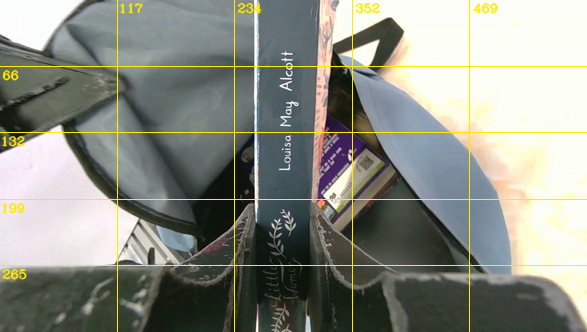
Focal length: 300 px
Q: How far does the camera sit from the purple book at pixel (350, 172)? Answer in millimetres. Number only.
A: 324
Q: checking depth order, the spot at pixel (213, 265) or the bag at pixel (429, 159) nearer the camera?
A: spot at pixel (213, 265)
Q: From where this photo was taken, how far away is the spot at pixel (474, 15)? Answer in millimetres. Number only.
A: 377
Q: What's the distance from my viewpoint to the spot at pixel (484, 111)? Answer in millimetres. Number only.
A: 324
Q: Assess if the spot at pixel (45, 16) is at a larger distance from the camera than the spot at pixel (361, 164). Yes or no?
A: yes
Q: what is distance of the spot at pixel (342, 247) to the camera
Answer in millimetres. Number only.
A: 90
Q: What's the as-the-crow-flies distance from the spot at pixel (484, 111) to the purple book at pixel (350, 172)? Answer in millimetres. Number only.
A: 162
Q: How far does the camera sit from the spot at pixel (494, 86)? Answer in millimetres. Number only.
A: 328
